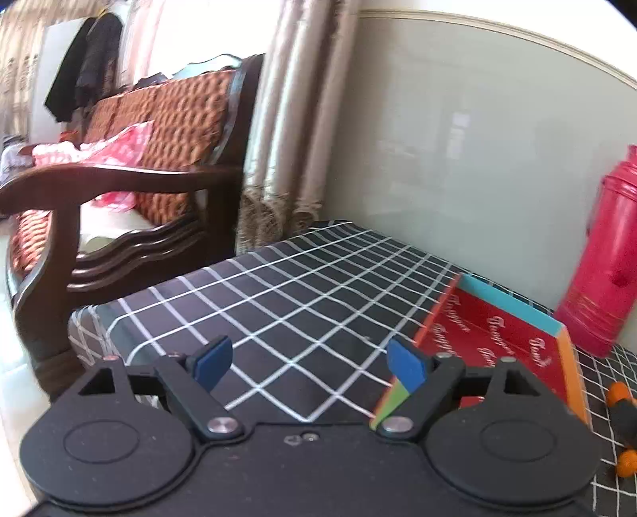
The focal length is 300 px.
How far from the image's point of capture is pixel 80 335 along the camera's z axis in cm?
26.9

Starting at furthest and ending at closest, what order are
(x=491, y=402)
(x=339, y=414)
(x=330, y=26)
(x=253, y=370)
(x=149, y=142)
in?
(x=149, y=142) → (x=330, y=26) → (x=253, y=370) → (x=339, y=414) → (x=491, y=402)

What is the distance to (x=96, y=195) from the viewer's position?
15.87 inches

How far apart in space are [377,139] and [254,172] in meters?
0.273

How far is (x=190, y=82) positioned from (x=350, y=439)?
0.968 m

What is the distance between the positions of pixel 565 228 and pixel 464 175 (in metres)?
0.231

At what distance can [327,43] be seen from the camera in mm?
482

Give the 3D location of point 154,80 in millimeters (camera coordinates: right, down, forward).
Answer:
(-661, -791, 924)

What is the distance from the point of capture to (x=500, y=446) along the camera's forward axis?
45mm

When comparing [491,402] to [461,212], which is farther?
[461,212]

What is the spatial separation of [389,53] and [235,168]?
44.6cm

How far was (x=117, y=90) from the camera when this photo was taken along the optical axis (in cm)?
120.1

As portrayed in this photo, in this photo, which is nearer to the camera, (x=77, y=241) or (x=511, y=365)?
(x=511, y=365)

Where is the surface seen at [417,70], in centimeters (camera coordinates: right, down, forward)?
(22.0, -41.9, 49.2)

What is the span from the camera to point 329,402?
0.658ft

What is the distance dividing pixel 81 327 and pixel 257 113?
52.5 centimetres

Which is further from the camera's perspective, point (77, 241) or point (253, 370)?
point (77, 241)

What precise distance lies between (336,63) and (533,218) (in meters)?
0.495

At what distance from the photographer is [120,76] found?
1.171m

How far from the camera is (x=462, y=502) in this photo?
1.37 inches

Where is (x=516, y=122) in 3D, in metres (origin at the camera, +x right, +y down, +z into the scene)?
(0.386, -0.278, 0.413)

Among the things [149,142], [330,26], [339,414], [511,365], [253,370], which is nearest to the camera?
[511,365]

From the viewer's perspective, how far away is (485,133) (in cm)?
45.7
